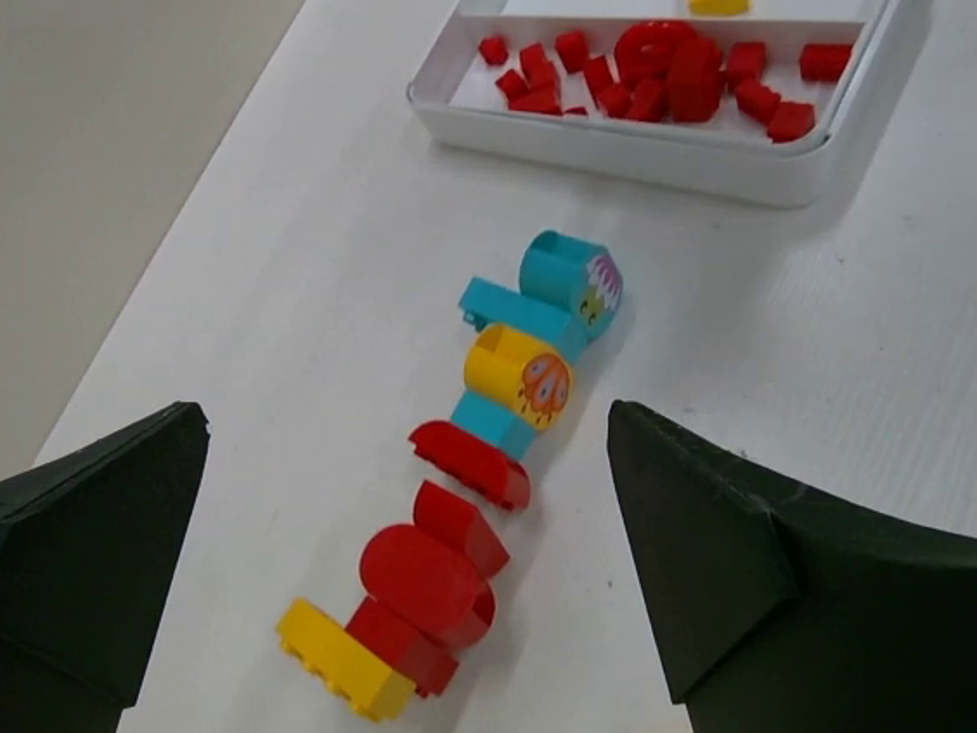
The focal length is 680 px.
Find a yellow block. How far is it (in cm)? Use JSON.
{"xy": [378, 692], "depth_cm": 28.7}
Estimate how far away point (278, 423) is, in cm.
46.2
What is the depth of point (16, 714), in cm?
8.4
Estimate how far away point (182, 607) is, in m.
0.440
